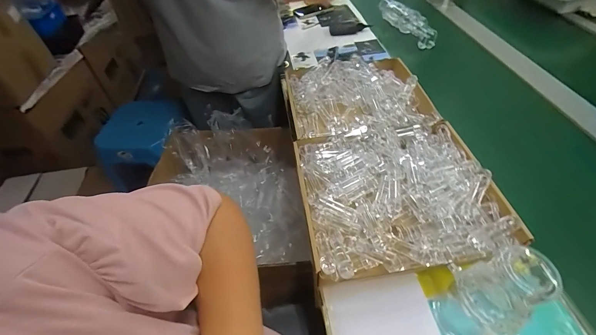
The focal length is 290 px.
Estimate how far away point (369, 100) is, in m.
0.63
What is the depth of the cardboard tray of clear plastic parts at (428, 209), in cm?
49.4
